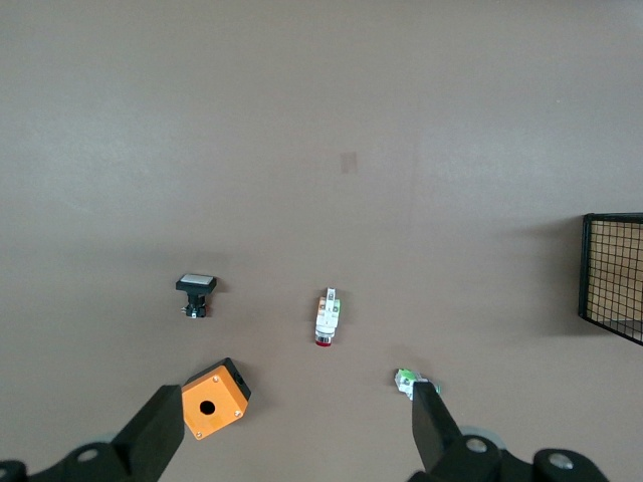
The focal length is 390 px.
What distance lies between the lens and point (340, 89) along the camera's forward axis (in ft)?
1.80

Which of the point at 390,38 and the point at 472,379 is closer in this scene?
the point at 390,38

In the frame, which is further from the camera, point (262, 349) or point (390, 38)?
point (262, 349)

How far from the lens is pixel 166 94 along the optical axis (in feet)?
1.80

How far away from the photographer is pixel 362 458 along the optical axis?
61.6 centimetres

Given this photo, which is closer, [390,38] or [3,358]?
[390,38]

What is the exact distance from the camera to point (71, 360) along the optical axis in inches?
23.53

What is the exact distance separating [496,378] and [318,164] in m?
0.42

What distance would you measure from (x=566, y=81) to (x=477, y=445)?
0.61m

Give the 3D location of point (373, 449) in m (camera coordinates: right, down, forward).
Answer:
(0.077, 0.324, 0.614)

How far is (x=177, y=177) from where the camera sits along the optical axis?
0.56m

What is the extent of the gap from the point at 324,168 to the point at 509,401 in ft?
1.51

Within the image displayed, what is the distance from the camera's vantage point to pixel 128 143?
0.56 metres

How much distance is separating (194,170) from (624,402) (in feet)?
2.45

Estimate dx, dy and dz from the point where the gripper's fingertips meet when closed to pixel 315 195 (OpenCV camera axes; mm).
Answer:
(-2, -135, 402)

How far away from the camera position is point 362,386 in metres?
0.60

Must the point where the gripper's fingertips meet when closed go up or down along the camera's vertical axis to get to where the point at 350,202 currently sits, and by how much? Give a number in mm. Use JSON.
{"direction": "up", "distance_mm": 125}

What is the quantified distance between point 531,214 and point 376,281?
0.25 meters

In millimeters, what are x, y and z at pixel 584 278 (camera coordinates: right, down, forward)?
(387, 50, 576)

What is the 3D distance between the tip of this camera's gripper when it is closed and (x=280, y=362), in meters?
0.45

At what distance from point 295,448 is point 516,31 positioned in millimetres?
700

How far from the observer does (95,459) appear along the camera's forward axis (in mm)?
101

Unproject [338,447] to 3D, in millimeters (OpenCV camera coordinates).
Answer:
(21, 320, 614)

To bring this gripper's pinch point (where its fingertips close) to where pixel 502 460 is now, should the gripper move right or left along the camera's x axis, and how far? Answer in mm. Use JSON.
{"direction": "right", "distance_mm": 57}

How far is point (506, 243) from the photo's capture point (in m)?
0.57
